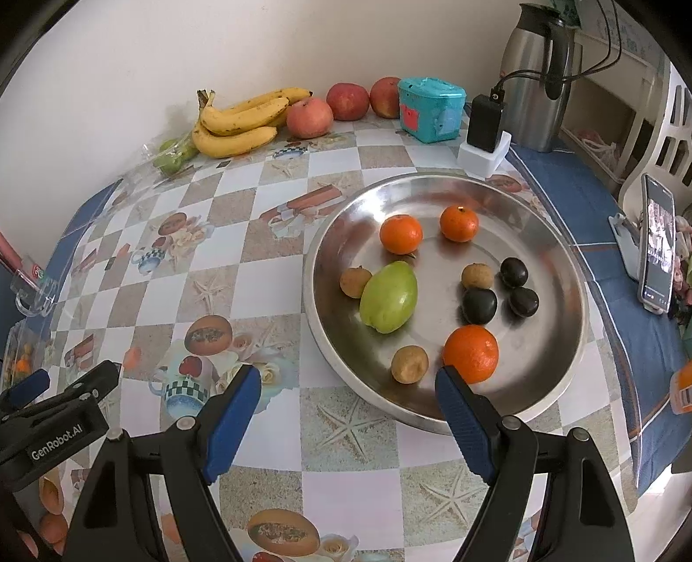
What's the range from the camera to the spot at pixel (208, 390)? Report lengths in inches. 7.2 in.
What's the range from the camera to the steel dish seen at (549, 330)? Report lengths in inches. 6.8 in.
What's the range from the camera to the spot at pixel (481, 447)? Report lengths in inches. 2.4 in.
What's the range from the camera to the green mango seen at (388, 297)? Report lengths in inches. 7.0 in.
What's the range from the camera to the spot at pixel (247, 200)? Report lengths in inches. 12.1 in.
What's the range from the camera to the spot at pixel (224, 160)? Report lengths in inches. 15.1 in.
